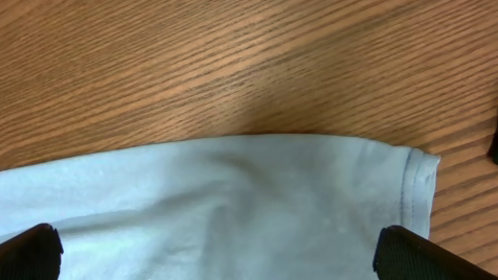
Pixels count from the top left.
How far are the pincers' tips from the fabric located at [233, 220]?
[A] 5.3 inches
[B] 11.1 inches
[C] 23.2 inches
[D] 48.5 inches
A
